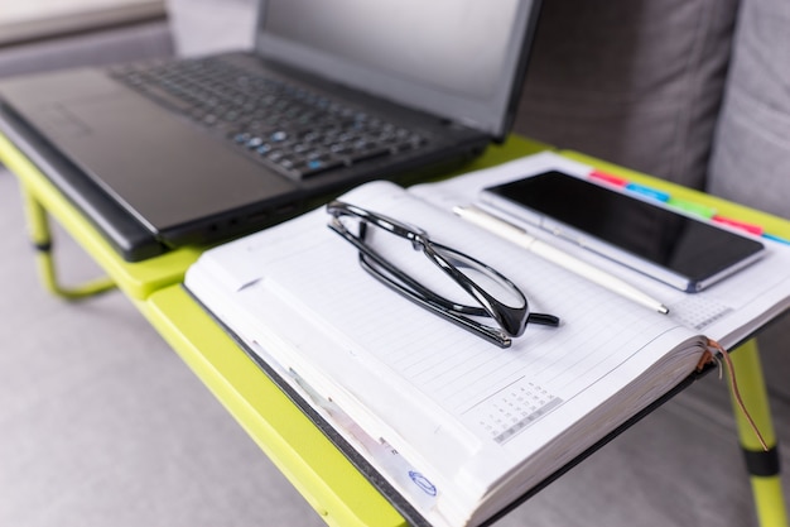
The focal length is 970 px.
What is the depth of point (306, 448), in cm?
41.2
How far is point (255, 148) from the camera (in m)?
0.61
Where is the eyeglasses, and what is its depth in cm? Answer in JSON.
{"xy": [451, 263], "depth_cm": 46.0}
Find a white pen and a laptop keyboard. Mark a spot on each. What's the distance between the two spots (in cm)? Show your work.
White pen: at (557, 255), depth: about 50.3 cm
Laptop keyboard: at (271, 116), depth: about 66.3 cm
Gap across the image: about 19.4 cm
Depth gap = 66.3 - 50.3 = 16.0 cm
Straight-line distance = sqrt(gap across the image^2 + depth gap^2) = sqrt(19.4^2 + 16.0^2) = 25.1 cm
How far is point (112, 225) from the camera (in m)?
0.54
